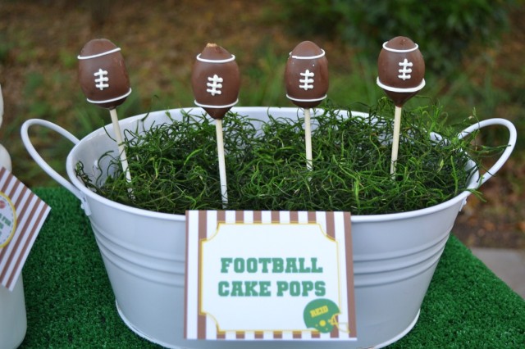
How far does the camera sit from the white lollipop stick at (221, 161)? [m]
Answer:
0.584
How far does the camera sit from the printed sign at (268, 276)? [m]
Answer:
0.540
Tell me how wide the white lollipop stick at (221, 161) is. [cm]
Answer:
0.4
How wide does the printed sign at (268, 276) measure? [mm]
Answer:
97
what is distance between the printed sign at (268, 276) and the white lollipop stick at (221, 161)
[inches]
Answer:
3.4
